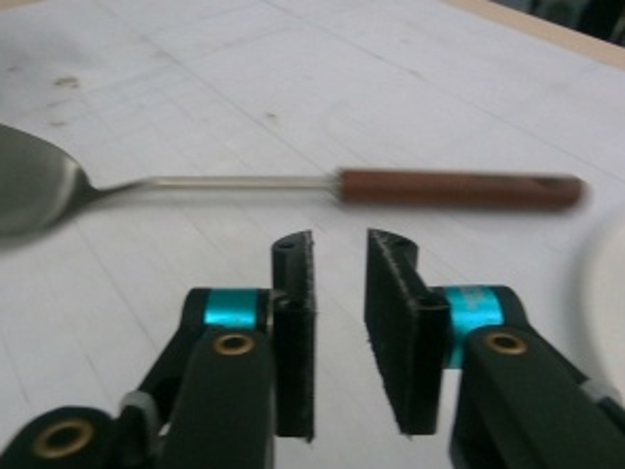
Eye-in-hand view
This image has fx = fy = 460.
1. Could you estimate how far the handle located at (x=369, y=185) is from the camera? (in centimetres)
22 centimetres
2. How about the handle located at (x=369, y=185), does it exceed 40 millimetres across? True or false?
false
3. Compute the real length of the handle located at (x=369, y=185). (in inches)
5 inches
